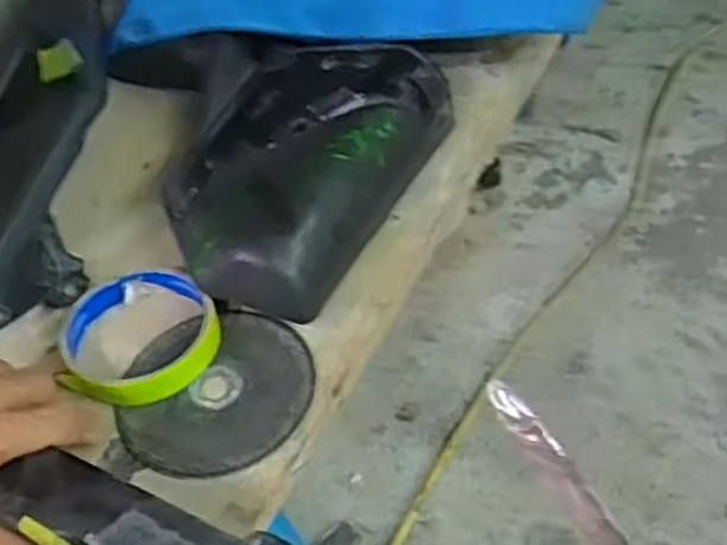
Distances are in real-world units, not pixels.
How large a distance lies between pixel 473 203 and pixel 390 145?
62.0 centimetres

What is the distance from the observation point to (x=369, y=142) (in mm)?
508

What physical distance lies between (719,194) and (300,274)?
853 mm

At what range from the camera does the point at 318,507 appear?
0.828m

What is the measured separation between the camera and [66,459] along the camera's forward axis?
0.378m

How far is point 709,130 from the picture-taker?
120.7cm

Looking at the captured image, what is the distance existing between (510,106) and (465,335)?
399mm

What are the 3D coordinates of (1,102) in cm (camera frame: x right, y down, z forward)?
(-19.1, -9.0, 45.0)

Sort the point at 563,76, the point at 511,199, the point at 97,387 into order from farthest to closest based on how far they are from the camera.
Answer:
the point at 563,76
the point at 511,199
the point at 97,387

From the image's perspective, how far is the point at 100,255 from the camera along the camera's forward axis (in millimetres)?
530

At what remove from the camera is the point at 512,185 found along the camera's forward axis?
115.3cm

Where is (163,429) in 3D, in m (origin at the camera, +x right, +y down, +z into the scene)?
(-0.101, 0.080, 0.433)

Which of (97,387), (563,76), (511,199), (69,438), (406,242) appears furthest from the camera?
(563,76)

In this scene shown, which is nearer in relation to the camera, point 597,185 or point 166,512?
point 166,512

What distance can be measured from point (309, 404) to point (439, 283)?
591mm

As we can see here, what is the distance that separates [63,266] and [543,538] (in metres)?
0.512

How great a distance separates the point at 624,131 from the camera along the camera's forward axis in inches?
47.52

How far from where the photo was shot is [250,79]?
0.600m

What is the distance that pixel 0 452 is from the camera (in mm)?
362

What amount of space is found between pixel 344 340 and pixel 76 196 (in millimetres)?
221

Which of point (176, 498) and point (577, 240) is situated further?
point (577, 240)

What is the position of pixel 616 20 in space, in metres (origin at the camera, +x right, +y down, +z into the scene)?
(0.393, -0.392, 1.356)

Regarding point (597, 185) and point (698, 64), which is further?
point (698, 64)
